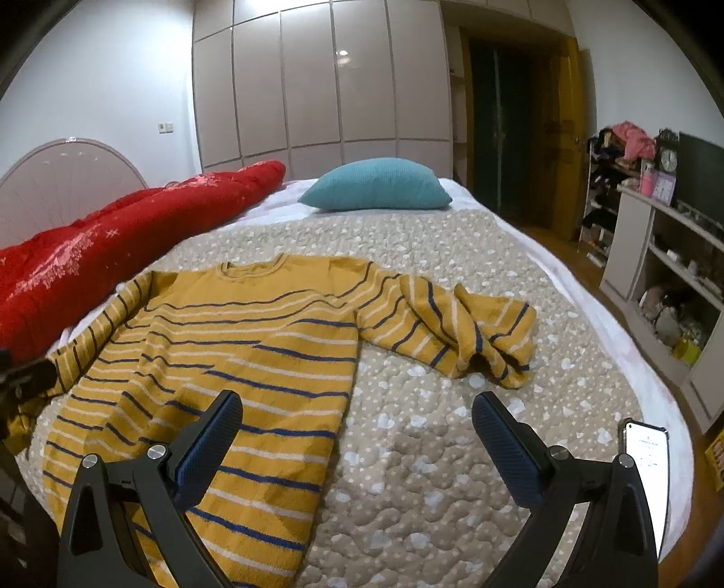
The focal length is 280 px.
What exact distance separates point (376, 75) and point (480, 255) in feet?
6.516

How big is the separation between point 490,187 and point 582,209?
4.017 feet

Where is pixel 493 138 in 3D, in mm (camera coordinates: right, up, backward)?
(1504, 1918, -2368)

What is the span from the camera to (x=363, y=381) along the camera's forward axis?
0.249m

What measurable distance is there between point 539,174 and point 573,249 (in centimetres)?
100.8

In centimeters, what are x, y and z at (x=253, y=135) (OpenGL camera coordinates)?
(-85.2, 145.1, -184.4)

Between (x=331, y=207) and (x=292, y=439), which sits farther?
(x=331, y=207)

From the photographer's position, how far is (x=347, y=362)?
254 mm

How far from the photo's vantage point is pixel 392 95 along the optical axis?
1614 mm

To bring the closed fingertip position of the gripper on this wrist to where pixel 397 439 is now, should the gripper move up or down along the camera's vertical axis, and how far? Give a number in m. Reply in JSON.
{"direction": "down", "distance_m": 0.061}

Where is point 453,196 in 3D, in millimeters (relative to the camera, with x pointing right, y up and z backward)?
(351, 424, -915)

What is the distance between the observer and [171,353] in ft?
0.947

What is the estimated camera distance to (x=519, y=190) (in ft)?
8.718

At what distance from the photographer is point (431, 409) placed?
21.6 cm

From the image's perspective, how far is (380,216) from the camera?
661 millimetres

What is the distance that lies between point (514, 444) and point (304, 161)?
232.0 centimetres

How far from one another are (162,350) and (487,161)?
10.803 ft

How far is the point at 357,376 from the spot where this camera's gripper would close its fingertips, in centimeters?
12.5

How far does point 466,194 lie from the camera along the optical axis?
1003 millimetres

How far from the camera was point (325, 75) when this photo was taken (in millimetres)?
1541

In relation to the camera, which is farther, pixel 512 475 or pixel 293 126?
pixel 293 126

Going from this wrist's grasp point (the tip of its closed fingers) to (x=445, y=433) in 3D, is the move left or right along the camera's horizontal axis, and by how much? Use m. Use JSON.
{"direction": "right", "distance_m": 0.067}

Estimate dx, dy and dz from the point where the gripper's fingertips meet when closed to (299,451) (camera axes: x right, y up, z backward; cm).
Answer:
(-4.2, -6.3, -4.9)

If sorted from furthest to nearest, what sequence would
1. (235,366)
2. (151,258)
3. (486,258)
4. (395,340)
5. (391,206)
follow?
1. (391,206)
2. (151,258)
3. (486,258)
4. (395,340)
5. (235,366)

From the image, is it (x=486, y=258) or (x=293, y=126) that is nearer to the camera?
(x=486, y=258)

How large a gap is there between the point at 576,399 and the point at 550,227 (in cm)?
283.3

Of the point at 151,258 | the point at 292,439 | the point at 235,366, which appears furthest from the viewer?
the point at 151,258
